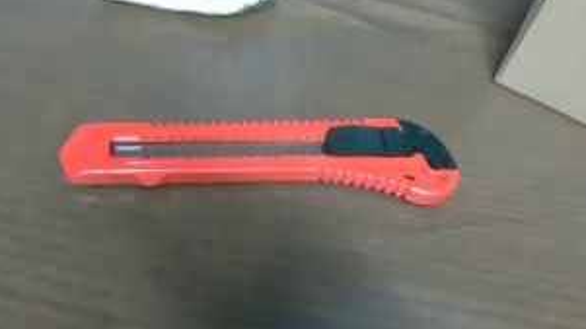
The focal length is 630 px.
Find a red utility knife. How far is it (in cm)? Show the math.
Position in the image: (259, 160)
Edges: (67, 140), (456, 164)
Apparent size = √((456 − 67)² + (164 − 140)²) = 390 px
True size ≈ 14.4 cm
Distance from the camera = focal length × true size ÷ apparent size = 630 × 14.4 ÷ 390 = 23.3 cm
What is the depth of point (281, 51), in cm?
27.9
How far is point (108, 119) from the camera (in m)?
0.245
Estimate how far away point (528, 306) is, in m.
0.226
